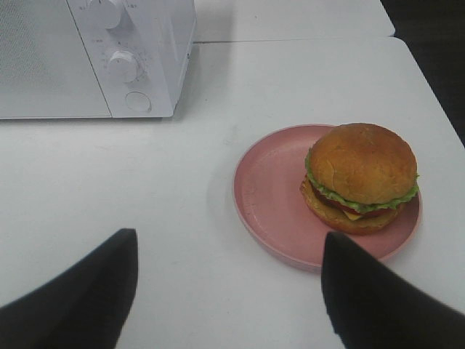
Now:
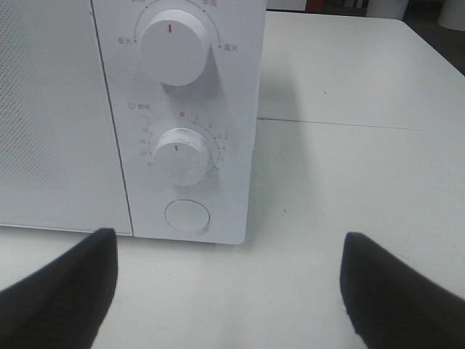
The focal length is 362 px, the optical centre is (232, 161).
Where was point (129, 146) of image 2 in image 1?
[97, 63]
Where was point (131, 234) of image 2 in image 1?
[111, 116]
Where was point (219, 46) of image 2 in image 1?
[128, 6]
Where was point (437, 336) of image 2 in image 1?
on the gripper
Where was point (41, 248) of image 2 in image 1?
[64, 128]
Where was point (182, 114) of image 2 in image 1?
[119, 43]
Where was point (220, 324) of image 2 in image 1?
[159, 154]
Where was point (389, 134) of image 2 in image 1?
[292, 45]
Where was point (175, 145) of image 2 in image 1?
[117, 59]
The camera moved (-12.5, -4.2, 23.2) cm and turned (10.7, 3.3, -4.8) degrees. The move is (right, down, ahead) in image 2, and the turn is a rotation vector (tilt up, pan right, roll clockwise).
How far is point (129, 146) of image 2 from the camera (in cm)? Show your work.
In image 1: (97, 63)
Lens distortion: small
Without the rotation = (97, 63) rotated by (-10.7, -3.3, 4.8) degrees = (84, 120)
Shift in x = 84 − 129 = -45 px
Pixels from centre = 84 − 232 = -148 px
Depth = (focal length × move right − pixels from centre × move ahead) ÷ shift = (362 × (-12.5) − (-148) × 23.2) ÷ (-45) = (-4525 − (-3433.6)) ÷ (-45) = -1091.4 ÷ (-45) = 24.3 cm
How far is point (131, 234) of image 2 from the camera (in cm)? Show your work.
In image 1: (111, 116)
Lens distortion: small
Without the rotation = (111, 116) rotated by (-10.7, -3.3, 4.8) degrees = (90, 173)
Shift in y = 173 − 234 = -61 px
Pixels from centre = 173 − 161 = 12 px
Depth = (focal length × move down − pixels from centre × move ahead) ÷ shift = (362 × (-4.2) − 12 × 23.2) ÷ (-61) = (-1520.4 − 278.4) ÷ (-61) = -1798.8 ÷ (-61) = 29.5 cm
